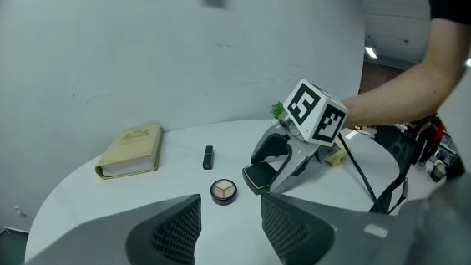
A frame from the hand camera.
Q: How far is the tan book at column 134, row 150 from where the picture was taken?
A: 26.9 centimetres, roughly.
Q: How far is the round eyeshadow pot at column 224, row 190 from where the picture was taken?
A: 22.1 centimetres, roughly.
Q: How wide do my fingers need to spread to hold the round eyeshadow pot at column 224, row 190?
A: Close to 4.7 centimetres.
